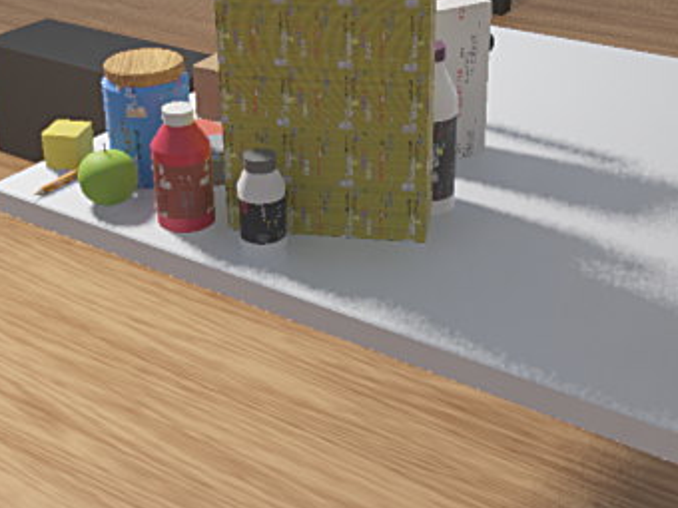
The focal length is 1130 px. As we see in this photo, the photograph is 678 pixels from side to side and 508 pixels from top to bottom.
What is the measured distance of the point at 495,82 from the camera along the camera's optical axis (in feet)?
4.742

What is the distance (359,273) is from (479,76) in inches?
12.09

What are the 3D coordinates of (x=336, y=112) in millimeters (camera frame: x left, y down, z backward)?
(3, -129, -1017)

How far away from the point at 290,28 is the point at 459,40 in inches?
9.83

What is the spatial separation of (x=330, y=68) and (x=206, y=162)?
6.29 inches

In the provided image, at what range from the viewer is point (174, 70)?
44.62 inches

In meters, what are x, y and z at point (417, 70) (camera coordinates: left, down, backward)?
(-0.069, -0.162, -0.985)

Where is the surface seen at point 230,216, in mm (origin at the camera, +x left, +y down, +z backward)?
(105, -37, -1089)

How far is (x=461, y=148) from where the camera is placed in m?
1.232

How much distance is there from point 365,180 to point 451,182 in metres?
0.110

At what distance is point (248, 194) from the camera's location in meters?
1.015

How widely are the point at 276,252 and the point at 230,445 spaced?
0.863 meters

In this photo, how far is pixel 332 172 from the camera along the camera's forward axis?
1.047 metres

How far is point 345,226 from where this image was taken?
1.072 metres

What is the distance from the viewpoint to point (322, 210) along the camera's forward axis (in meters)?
1.068

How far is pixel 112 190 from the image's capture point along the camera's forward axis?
1.115 m

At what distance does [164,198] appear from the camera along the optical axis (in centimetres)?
107.8
